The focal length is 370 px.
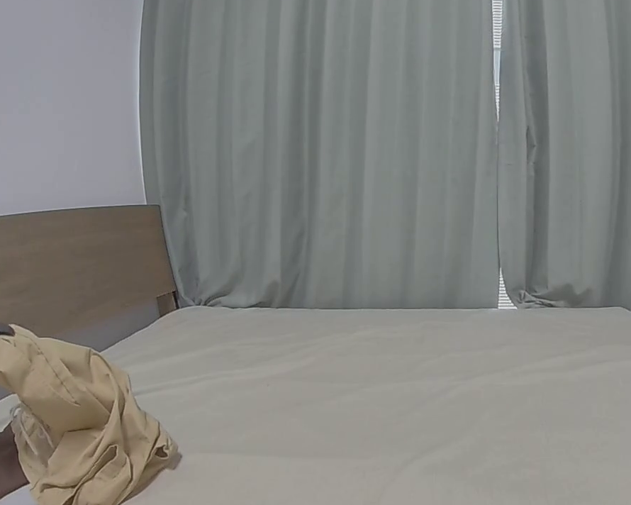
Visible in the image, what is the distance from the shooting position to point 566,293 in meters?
1.19

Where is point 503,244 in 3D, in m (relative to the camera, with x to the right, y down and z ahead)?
(0.705, -0.052, 1.290)

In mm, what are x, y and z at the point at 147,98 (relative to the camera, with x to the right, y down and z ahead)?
(-778, -700, 1654)

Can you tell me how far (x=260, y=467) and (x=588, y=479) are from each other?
0.50m

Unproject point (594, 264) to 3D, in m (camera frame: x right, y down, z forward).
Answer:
(1.061, 0.005, 1.155)

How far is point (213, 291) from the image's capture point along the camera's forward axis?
5.522 feet

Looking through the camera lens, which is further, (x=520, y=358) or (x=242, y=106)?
(x=242, y=106)

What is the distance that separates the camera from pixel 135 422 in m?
0.55

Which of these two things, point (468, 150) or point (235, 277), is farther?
point (235, 277)

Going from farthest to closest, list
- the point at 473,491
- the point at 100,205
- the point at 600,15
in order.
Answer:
the point at 100,205, the point at 600,15, the point at 473,491

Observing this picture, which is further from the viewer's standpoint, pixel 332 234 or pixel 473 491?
pixel 332 234

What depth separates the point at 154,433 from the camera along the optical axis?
22.12 inches

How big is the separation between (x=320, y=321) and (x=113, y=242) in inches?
34.19

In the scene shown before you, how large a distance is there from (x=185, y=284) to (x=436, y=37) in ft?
4.78

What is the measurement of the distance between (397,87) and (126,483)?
141.6 centimetres

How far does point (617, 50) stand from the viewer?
3.382 feet

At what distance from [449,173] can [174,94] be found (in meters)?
1.23

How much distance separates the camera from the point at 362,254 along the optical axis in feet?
4.81

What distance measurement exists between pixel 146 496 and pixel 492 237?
1313 millimetres

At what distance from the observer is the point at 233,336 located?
122.6 centimetres

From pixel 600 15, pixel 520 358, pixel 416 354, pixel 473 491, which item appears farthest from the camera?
pixel 600 15

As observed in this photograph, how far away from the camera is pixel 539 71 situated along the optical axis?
1.15 m

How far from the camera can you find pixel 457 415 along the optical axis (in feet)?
1.92
